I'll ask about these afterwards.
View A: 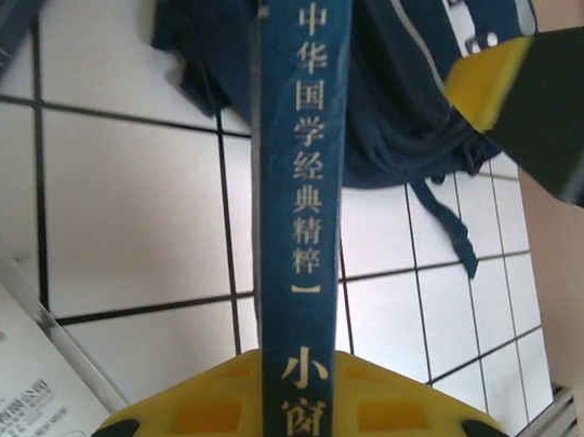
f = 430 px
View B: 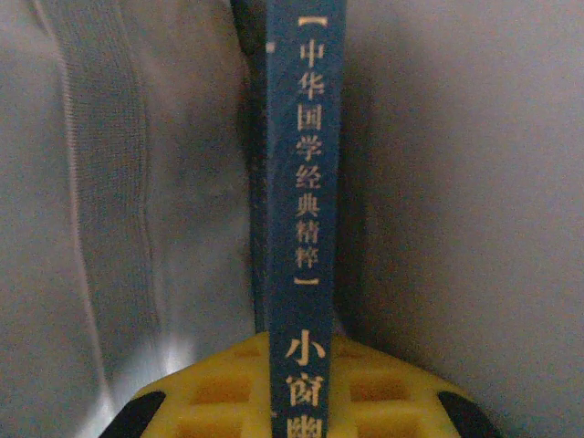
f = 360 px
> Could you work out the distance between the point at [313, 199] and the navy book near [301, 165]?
5 mm
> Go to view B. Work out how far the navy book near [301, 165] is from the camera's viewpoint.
48 mm
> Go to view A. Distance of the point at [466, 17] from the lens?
419 mm
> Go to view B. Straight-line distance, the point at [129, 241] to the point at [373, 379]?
74 mm
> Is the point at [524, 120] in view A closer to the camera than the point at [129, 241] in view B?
no
